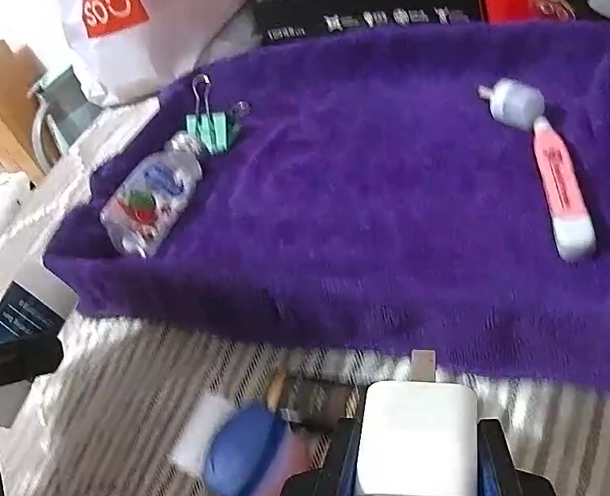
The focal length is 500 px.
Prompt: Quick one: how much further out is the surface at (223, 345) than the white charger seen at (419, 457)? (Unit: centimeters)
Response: The difference in camera distance, the surface at (223, 345) minus the white charger seen at (419, 457), is 13.7 centimeters.

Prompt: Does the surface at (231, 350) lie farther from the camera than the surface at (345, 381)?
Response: Yes

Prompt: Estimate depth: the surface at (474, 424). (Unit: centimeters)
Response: From where the picture was taken, the surface at (474, 424) is about 9.6 centimeters away.

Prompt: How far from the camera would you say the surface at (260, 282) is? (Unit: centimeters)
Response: Seen from the camera, the surface at (260, 282) lies at a depth of 18.9 centimeters.

